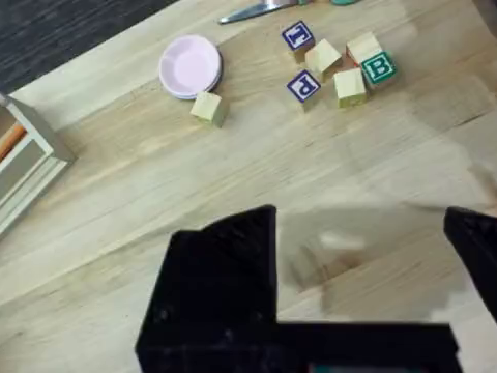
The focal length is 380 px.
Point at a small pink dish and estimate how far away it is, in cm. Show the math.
Location: (191, 63)
Edges: (162, 80), (217, 50)
Size in the image = sqrt((217 - 162)**2 + (80 - 50)**2) = 63 px
Real size ~ 8.0 cm
Distance = focal length * real size / size in the image = 380 * 8.0 / 63 = 48.3 cm
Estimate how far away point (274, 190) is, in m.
0.44
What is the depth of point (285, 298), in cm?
41.4
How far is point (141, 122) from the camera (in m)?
0.49
